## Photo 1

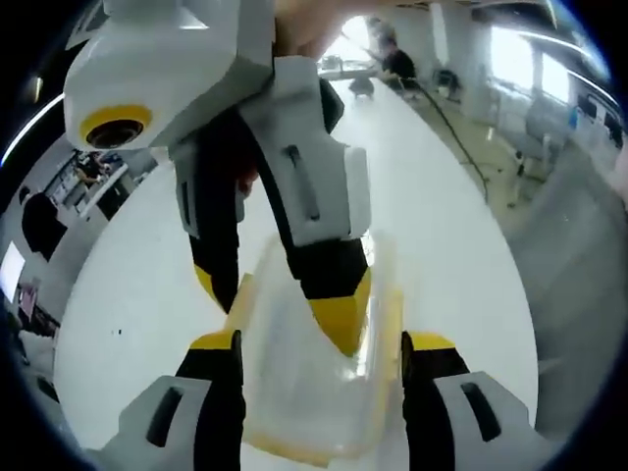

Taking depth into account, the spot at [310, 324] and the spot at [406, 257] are 128 millimeters apart.
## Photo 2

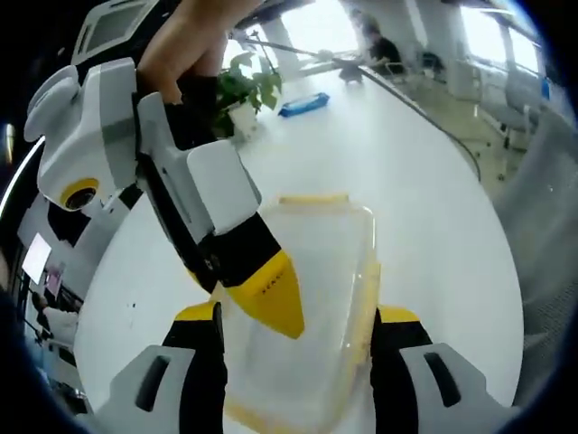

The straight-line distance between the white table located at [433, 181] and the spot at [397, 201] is 71 millimeters.
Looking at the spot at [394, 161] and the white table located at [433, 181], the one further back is the spot at [394, 161].
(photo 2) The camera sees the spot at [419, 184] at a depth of 218 millimeters.
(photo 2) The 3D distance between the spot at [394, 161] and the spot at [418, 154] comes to 51 millimeters.
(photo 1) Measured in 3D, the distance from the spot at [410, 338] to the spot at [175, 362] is 258 millimeters.
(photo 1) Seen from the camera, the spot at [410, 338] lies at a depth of 89 millimeters.
